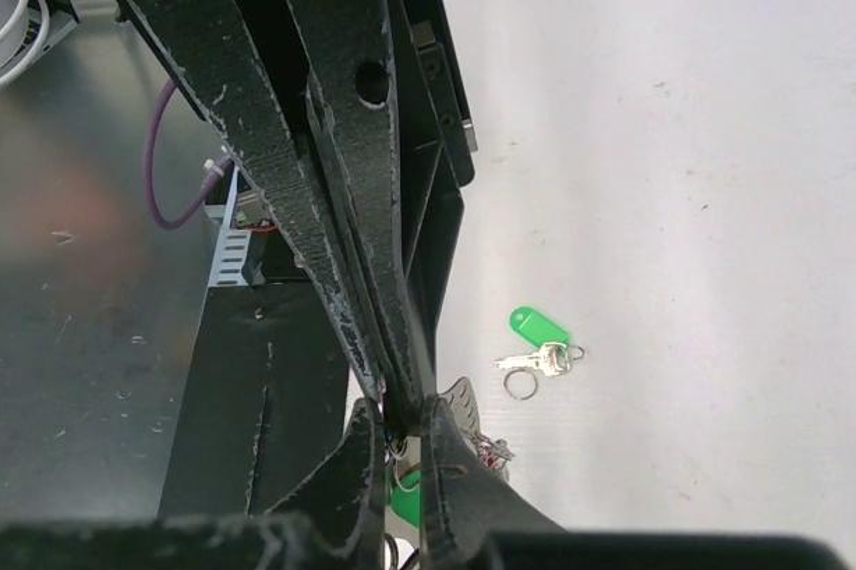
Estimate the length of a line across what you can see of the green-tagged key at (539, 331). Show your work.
True span ~ 3.8 cm
Edge pixels: (513, 311), (554, 342)
Span in the image = sqrt((554 - 513)**2 + (342 - 311)**2) = 51 px
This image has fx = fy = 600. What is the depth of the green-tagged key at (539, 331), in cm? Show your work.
Depth = focal length * true span / span in the image = 600 * 3.8 / 51 = 44.7 cm
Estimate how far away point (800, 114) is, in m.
0.494
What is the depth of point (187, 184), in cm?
54.4
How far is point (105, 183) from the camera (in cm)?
55.6
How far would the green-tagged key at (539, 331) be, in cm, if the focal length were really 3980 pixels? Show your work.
Depth = focal length * true span / span in the image = 3980 * 3.8 / 51 = 296.5 cm
